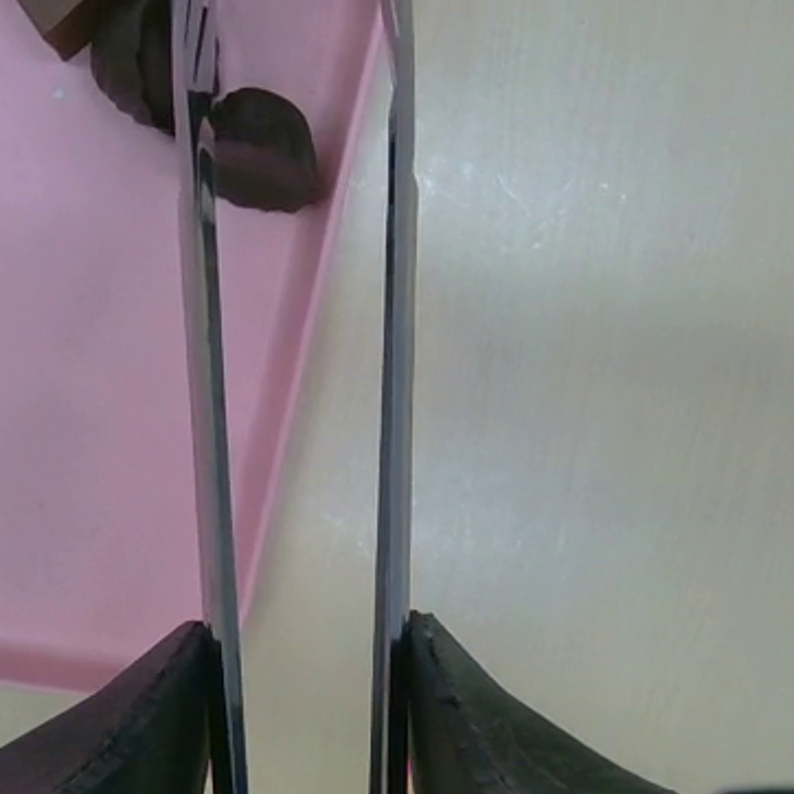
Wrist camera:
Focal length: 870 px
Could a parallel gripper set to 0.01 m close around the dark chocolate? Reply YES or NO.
NO
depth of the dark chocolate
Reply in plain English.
I'd say 0.184 m.
